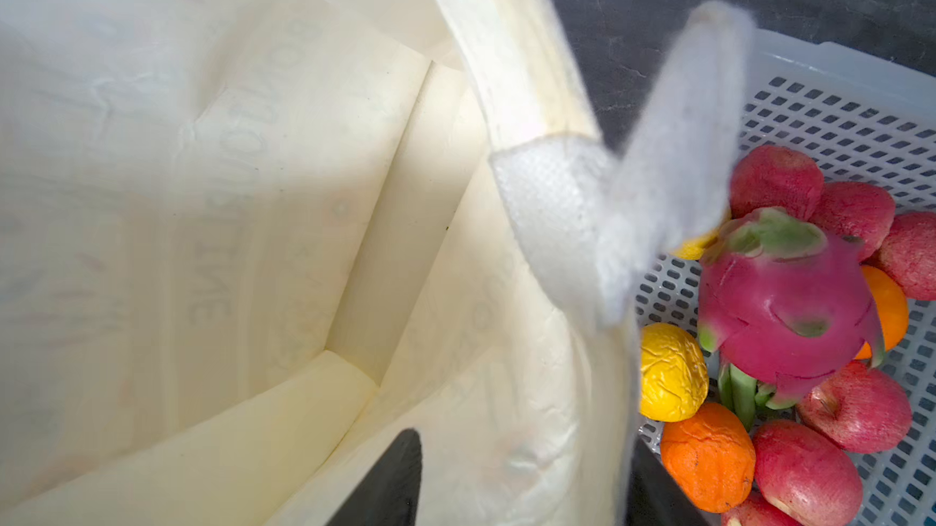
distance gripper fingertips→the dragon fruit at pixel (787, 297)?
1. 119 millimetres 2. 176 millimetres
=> 2
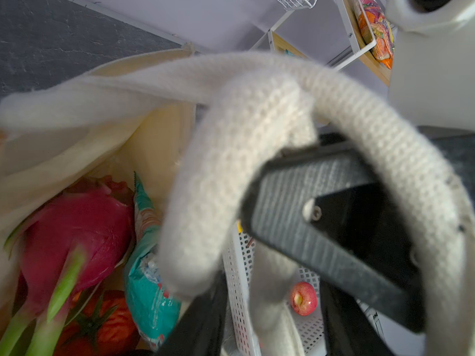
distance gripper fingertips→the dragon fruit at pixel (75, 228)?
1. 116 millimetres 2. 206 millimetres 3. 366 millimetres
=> 2
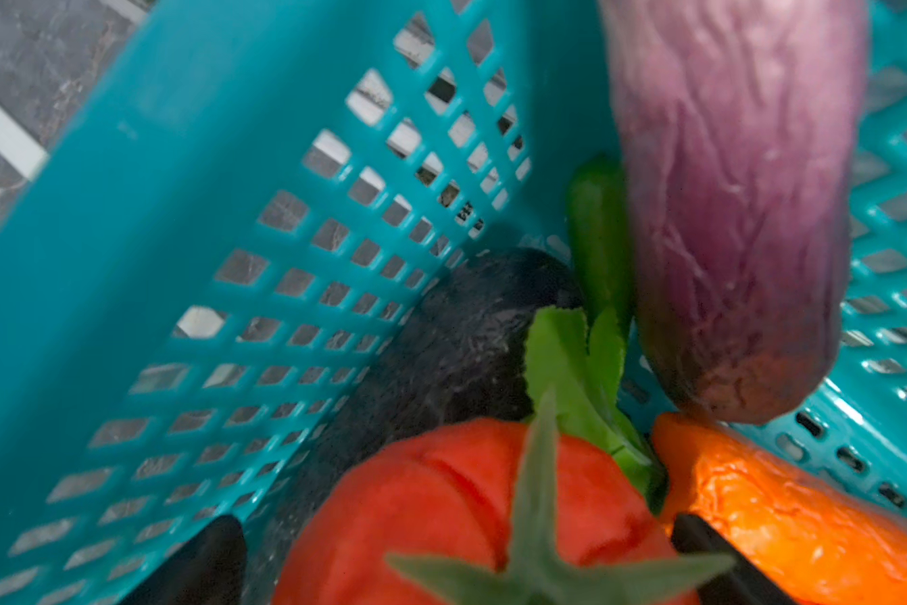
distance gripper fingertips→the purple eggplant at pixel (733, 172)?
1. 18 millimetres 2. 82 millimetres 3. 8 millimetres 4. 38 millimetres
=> 2
